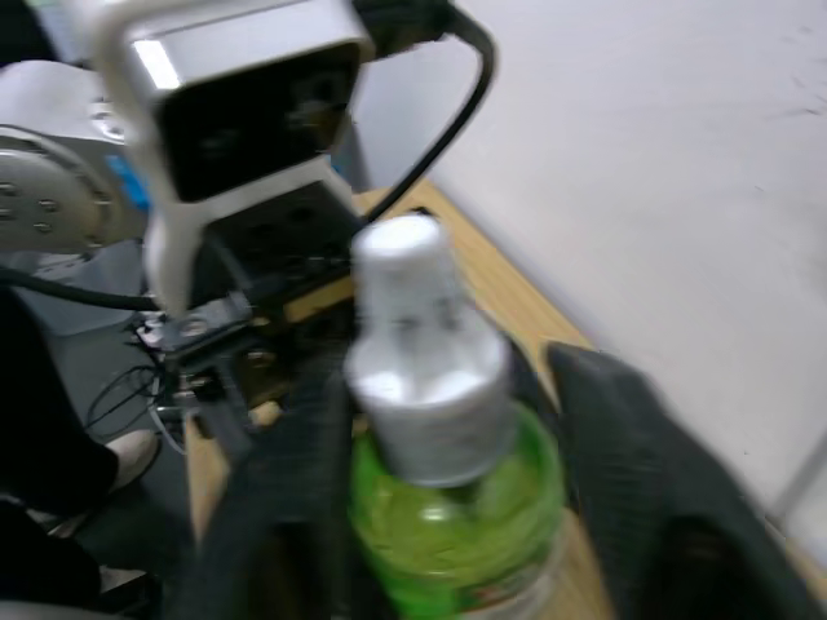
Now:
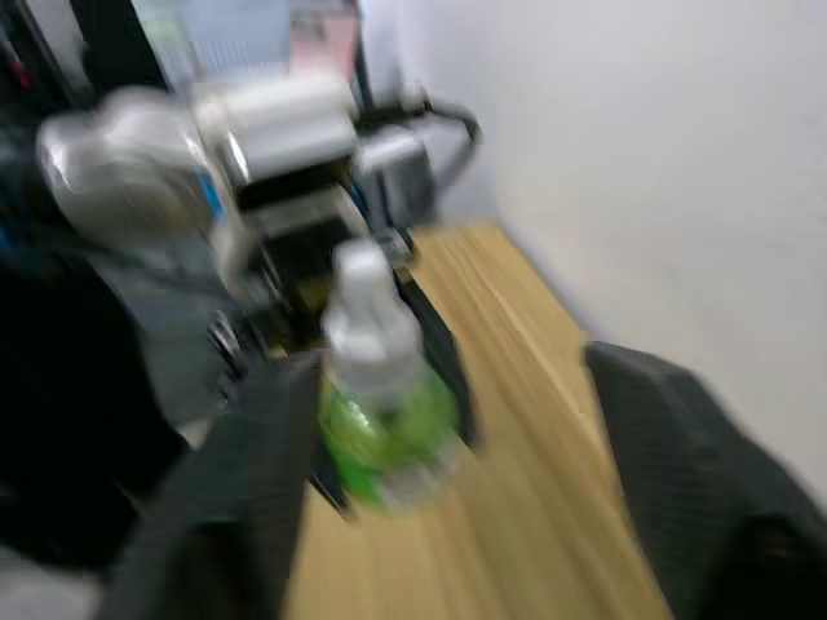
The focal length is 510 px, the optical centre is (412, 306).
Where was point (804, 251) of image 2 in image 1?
[744, 150]
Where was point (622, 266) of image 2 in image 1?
[552, 202]
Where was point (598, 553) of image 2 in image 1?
hidden
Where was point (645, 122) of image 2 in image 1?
[567, 34]
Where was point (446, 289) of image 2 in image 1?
hidden
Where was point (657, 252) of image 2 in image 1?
[587, 180]
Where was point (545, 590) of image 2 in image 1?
hidden
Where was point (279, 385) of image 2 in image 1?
on the gripper
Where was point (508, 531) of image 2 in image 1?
hidden
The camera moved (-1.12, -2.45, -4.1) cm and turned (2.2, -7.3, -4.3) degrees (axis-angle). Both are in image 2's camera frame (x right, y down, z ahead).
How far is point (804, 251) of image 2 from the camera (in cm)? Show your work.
Same point in image 1: (744, 150)
Lens distortion: small
Without the rotation = (744, 150) rotated by (-2.2, 7.3, 4.3) degrees = (853, 187)
Disparity in y = 187 - 251 = -64 px
Pixels from centre = 187 - 306 = -119 px
Depth = (focal length * move down - pixels from centre * move ahead) / disparity = (510 * (-2.45) - (-119) * (-4.1)) / (-64) = (-1249.5 - 487.9) / (-64) = -1737.4 / (-64) = 27.1 cm
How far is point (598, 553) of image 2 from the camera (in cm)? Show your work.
Same point in image 1: hidden, so can't triangulate
Depth ≈ 30.5 cm
